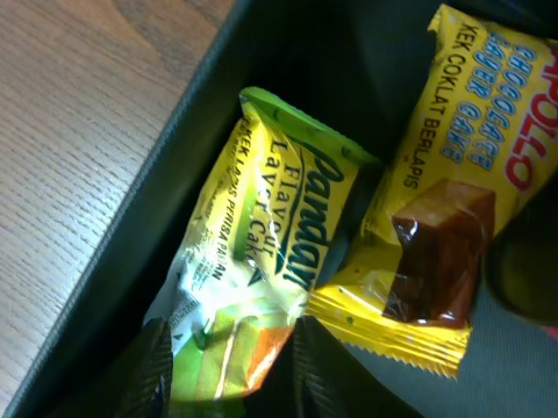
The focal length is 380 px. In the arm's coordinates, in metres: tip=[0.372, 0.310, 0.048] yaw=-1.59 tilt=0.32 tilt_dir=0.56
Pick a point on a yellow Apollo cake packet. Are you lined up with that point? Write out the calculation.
Yellow Apollo cake packet: pixel (508, 108)
Going straight down, the gripper lands at: (239, 311)
Gap right in the picture ≈ 0.071 m
Gap up in the picture ≈ 0.059 m
Picture right, in the arm's axes = (cos(yaw), sin(yaw)) = (cos(-1.59), sin(-1.59)) = (-0.019, -1.000)
Picture up, in the arm's axes = (-sin(yaw), cos(yaw)) = (1.000, -0.019)
Move = gap right × picture right + gap up × picture up = 0.071 × (-0.019, -1.000) + 0.059 × (1.000, -0.019) = (0.058, -0.072) m
Goal = tip + move = (0.372, 0.310) + (0.058, -0.072) = (0.430, 0.238) m
Length of the move = √(0.058² + (-0.072)²) = 0.092 m
Lined up (within 0.02 m)? 0.092 ≥ 0.02, so no
